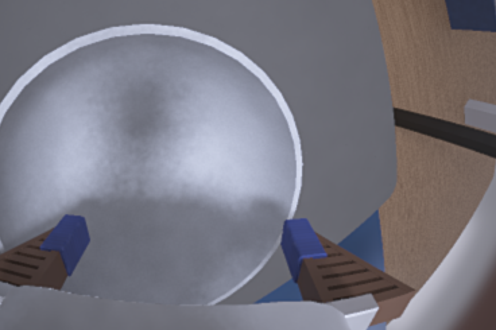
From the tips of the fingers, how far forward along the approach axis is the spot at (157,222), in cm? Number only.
4.1
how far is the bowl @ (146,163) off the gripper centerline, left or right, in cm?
left 2.1
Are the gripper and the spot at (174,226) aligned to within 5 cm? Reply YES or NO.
YES
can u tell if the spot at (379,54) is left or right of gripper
right
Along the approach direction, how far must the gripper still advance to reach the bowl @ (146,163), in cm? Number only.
4.2
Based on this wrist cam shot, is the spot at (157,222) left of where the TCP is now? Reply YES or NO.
YES
